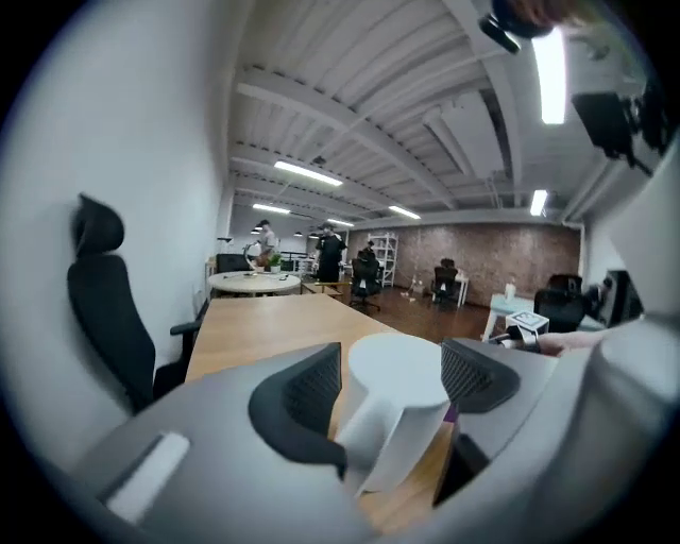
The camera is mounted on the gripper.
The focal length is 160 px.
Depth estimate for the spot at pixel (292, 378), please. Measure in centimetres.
6.6 centimetres.
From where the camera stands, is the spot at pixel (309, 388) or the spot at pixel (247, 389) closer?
The nearer one is the spot at pixel (247, 389).
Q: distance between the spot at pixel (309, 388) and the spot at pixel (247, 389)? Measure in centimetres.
About 3.6 centimetres apart.
